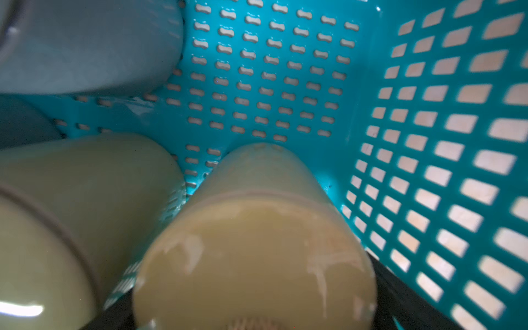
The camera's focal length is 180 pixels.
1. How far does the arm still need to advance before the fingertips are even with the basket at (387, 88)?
About 60 mm
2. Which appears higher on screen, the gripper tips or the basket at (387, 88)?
The basket at (387, 88)
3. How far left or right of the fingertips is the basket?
Right by 76 mm
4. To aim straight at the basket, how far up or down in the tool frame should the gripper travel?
Up by 75 mm
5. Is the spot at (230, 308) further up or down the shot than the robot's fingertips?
Down
